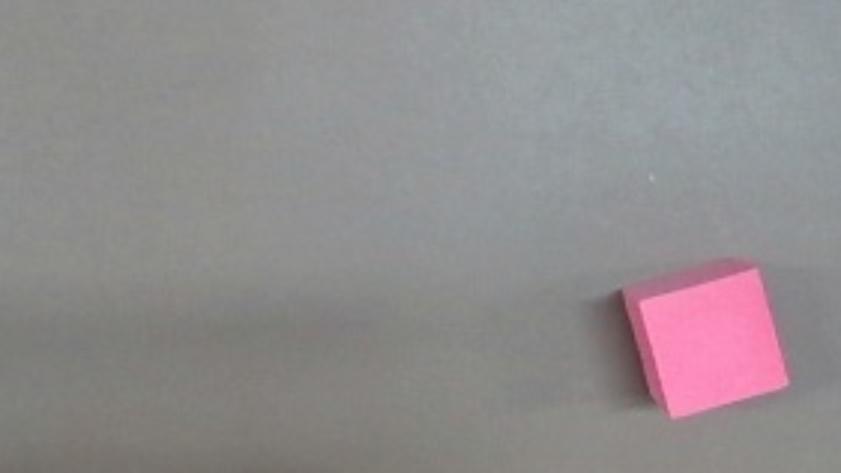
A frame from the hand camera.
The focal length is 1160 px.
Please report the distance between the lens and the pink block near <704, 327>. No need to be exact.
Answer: Approx. 55 centimetres.
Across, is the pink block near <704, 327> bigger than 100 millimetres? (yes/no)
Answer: No.
